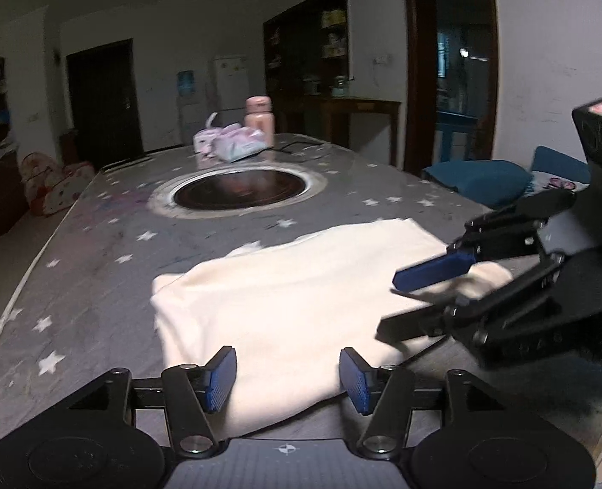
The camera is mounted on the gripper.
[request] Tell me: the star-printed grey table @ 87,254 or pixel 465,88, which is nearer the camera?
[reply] The star-printed grey table @ 87,254 sits closer.
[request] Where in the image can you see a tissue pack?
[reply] 231,142
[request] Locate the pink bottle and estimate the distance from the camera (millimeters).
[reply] 259,121, 805 mm
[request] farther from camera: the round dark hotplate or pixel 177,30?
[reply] pixel 177,30
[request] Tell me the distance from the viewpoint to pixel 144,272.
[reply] Depth: 296 mm.
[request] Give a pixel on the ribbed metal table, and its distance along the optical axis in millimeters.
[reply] I can't find the ribbed metal table in this picture.
